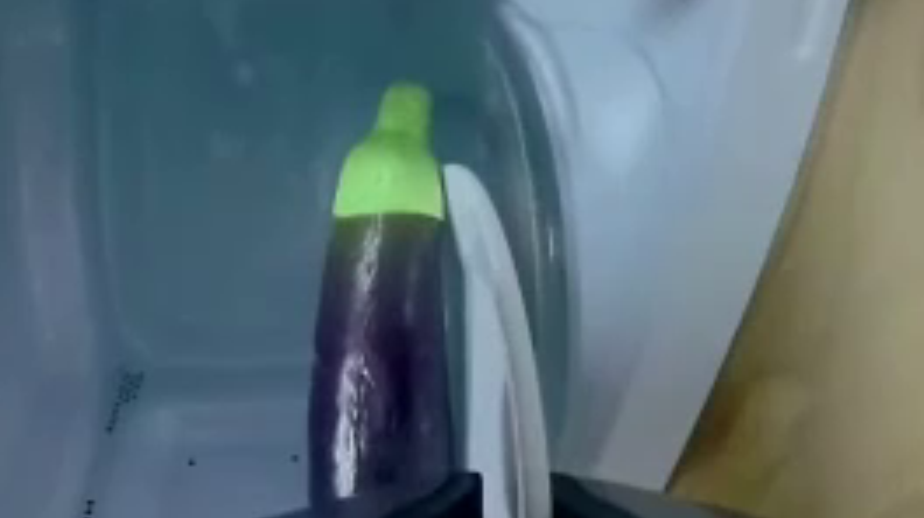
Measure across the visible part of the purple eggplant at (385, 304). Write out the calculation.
Actual size ≈ 3.5 cm
Opposite edges: (320, 304), (456, 304)
Apparent size = 456 − 320 = 136 px
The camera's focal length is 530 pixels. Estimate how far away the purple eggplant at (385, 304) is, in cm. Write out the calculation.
Distance = focal length × actual size / apparent size = 530 × 3.5 / 136 = 13.6 cm
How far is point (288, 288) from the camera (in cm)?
32.6
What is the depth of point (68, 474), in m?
0.211
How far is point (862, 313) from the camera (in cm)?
10.5
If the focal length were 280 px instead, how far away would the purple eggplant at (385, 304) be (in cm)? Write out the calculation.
Distance = focal length × actual size / apparent size = 280 × 3.5 / 136 = 7.2 cm
